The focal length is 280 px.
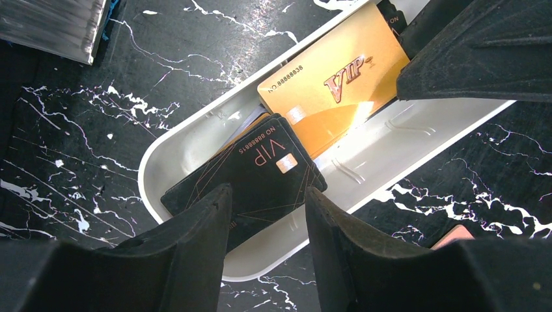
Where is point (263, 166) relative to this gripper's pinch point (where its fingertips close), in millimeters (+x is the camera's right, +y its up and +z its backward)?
(-2, 13, -19)

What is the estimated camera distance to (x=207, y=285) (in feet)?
0.312

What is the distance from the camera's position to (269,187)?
0.171 m

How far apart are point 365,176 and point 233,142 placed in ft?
0.306

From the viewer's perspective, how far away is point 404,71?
0.132 metres

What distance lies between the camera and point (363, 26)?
0.165 meters

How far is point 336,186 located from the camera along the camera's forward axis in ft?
0.679

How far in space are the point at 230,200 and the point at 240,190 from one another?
0.074ft

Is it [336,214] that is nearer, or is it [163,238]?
[163,238]

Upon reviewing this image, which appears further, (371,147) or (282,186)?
(371,147)

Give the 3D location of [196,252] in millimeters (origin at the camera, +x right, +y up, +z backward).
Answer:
(-21, -27, -81)

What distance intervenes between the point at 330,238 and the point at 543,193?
0.979 ft

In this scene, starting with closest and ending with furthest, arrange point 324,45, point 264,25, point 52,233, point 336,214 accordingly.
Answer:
point 336,214
point 324,45
point 264,25
point 52,233

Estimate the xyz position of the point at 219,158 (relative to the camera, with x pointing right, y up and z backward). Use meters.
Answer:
(-0.030, 0.000, -0.165)

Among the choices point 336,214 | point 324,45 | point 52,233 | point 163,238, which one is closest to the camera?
point 163,238

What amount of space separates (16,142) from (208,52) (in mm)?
172

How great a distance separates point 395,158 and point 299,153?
68 mm

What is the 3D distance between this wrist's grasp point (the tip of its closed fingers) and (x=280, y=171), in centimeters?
2.4

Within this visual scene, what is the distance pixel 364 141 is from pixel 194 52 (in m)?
0.155

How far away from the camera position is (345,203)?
0.179m

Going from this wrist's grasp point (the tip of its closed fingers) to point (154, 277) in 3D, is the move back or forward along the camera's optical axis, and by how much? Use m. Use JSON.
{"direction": "back", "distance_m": 0.097}

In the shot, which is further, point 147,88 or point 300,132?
point 147,88

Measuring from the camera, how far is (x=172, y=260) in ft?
0.203

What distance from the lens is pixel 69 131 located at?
0.741 feet

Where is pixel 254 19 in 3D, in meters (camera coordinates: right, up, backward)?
(-0.013, 0.109, -0.219)

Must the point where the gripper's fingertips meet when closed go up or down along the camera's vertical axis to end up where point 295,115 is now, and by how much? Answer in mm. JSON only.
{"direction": "up", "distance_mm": 44}

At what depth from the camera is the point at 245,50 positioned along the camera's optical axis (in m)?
0.223
